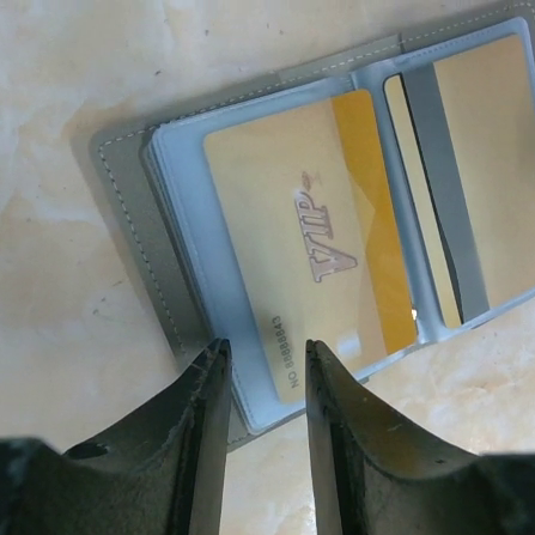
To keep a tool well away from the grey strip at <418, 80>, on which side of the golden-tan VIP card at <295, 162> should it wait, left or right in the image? Left.
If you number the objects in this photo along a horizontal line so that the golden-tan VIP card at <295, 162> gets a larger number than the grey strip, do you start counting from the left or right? Right.
